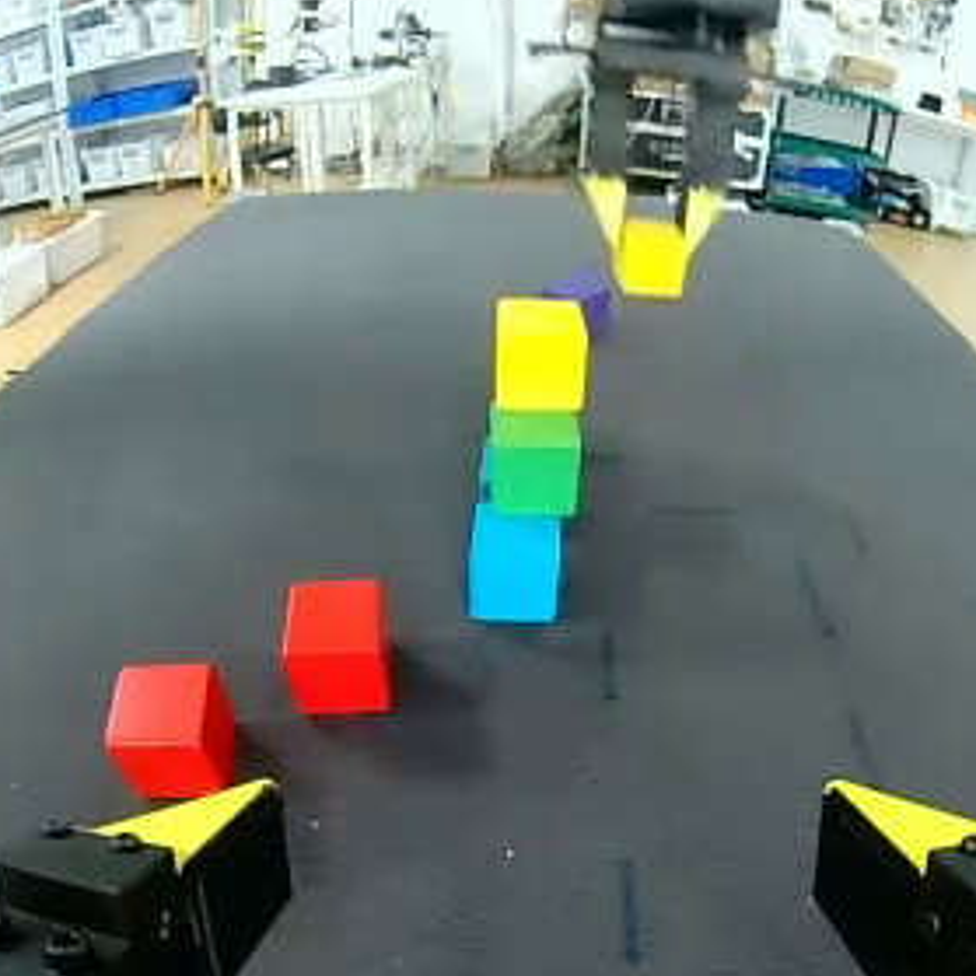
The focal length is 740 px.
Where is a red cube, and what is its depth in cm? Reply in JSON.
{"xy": [334, 620], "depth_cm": 21.4}
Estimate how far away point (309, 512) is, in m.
0.298
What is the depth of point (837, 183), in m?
3.637
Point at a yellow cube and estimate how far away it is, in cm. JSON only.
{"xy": [536, 330], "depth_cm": 23.9}
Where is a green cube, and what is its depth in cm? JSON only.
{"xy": [536, 446], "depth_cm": 24.1}
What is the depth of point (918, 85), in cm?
356.0
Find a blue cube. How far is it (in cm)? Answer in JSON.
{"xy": [512, 543], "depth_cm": 24.7}
